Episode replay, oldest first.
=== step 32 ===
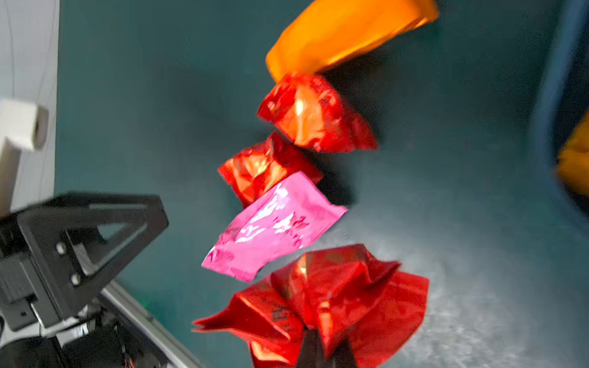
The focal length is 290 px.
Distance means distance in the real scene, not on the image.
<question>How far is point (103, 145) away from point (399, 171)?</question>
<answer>approx. 44.3 cm</answer>
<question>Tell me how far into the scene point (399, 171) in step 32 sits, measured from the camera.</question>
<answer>approx. 22.2 cm</answer>
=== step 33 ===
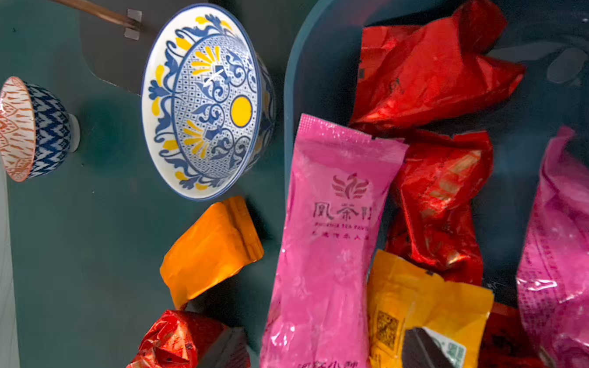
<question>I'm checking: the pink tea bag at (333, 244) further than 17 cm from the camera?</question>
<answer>no</answer>
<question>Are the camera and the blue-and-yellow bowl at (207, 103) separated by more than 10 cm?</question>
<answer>yes</answer>
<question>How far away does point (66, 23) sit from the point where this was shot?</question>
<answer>approx. 41.8 cm</answer>
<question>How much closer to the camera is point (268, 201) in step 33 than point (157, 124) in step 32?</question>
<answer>13.6 cm</answer>
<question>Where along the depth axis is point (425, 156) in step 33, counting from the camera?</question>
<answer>approx. 13.7 cm</answer>
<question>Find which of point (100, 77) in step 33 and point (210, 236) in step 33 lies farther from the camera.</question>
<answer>point (100, 77) in step 33</answer>
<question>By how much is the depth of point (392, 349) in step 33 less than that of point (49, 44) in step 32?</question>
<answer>39.4 cm</answer>
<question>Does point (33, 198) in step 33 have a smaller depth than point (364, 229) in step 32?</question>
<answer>no</answer>
